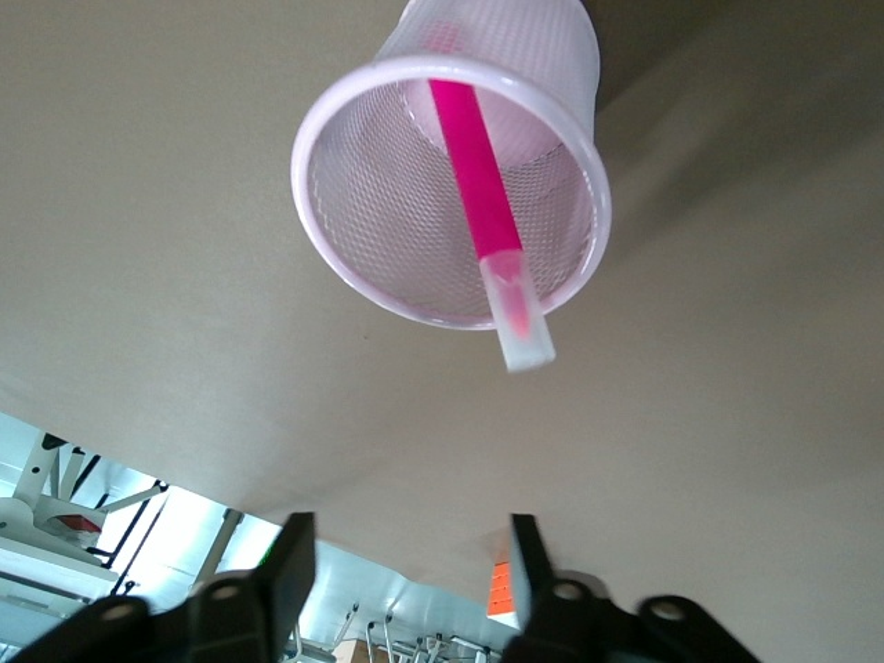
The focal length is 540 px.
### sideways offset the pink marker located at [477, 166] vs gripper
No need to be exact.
right: 20 millimetres

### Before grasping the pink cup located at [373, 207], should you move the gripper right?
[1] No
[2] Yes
1

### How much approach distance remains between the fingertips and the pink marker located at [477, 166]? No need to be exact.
6 millimetres

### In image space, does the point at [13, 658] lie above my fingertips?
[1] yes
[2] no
2

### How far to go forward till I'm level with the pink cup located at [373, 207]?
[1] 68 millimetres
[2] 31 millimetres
2

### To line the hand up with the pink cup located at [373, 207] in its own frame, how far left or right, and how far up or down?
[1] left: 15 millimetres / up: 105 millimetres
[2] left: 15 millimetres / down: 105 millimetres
1

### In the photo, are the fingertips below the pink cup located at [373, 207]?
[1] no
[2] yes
2

